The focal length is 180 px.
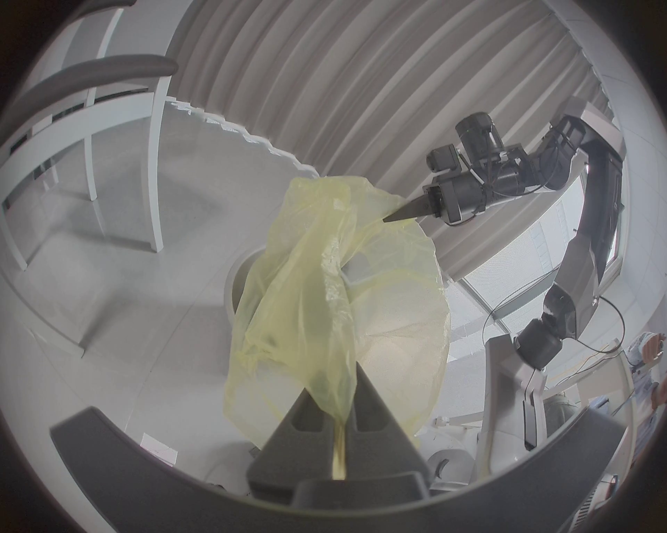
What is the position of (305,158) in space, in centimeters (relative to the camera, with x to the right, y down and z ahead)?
(-19.4, -77.0, 116.2)

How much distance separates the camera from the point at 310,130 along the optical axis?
1.044m

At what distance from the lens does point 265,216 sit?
2.275 ft

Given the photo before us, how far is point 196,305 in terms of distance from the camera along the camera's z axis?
370 mm

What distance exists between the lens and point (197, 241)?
18.22 inches

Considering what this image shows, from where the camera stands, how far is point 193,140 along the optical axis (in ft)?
2.348

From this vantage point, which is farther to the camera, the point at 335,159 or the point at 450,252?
the point at 450,252

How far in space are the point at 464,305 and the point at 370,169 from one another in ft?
6.121

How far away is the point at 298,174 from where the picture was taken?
3.636ft

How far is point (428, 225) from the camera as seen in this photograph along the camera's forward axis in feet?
4.232

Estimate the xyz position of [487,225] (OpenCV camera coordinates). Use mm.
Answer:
(1214, -327, 1126)

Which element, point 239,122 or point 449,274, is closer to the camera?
point 239,122

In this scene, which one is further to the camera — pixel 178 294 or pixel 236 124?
pixel 236 124

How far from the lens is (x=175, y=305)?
338 millimetres

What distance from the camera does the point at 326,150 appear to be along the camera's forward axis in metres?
1.121

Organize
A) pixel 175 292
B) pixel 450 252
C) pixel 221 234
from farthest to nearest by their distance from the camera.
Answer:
1. pixel 450 252
2. pixel 221 234
3. pixel 175 292

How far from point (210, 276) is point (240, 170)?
25.30 inches

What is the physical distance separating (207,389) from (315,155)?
4.540 feet

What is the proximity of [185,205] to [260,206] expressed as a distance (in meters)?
0.300

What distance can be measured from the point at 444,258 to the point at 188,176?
1.873 metres

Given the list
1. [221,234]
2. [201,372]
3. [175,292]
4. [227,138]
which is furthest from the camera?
[227,138]

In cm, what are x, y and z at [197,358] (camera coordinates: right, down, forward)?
(-29.5, 20.2, 30.9)

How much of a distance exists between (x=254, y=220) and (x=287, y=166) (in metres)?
0.673
